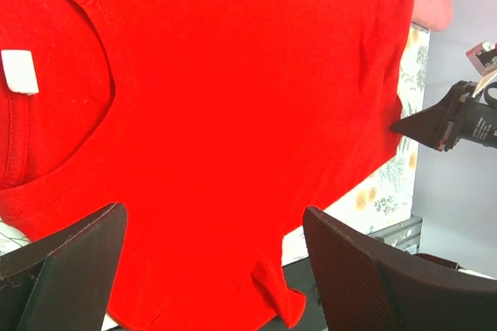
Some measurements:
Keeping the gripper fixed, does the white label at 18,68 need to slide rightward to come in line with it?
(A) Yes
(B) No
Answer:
A
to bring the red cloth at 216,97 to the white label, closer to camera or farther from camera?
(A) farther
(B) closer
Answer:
B
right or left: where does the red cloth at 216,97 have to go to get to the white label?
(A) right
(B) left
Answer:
B
